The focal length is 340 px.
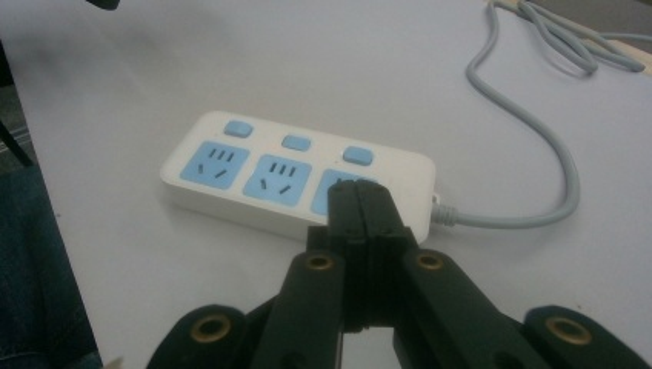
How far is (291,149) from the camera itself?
22.0 cm

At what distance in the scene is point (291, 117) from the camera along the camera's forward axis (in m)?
0.283

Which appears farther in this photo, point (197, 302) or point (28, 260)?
point (28, 260)

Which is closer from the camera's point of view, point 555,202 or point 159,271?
point 159,271

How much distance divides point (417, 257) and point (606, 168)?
0.273 metres

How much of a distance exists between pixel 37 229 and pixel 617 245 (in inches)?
16.59

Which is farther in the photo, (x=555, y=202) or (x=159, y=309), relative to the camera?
(x=555, y=202)

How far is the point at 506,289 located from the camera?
0.645 ft

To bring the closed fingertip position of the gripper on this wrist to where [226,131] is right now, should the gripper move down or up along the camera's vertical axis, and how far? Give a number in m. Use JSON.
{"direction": "up", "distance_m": 0.042}

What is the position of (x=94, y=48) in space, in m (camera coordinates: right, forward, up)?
(-0.236, 0.339, 0.139)

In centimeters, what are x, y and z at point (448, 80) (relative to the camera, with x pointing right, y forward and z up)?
(11.8, 32.0, 9.9)

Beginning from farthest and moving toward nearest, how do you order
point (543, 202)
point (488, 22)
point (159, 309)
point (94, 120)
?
1. point (488, 22)
2. point (94, 120)
3. point (543, 202)
4. point (159, 309)

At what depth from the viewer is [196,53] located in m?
0.338

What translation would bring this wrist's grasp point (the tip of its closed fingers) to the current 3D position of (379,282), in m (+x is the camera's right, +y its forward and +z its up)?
(0.004, -0.034, -0.016)

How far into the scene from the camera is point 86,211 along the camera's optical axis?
0.220 meters

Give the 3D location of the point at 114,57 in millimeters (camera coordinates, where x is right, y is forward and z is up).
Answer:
(-210, 330, 126)

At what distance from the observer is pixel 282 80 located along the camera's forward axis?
1.030ft

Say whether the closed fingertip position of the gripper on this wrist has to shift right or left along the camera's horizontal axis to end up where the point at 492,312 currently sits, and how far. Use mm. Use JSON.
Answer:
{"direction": "right", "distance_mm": 19}

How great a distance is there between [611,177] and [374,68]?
0.216 m

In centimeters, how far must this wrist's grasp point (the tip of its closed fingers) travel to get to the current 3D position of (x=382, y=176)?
9.9

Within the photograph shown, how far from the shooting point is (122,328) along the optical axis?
0.581 feet

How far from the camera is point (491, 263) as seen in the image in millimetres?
206

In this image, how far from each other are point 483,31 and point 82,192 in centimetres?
42.0

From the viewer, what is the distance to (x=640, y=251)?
21.5 centimetres

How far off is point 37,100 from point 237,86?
0.170 meters

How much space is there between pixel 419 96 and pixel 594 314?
0.205m

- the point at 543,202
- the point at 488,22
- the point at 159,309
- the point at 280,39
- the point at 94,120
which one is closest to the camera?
the point at 159,309
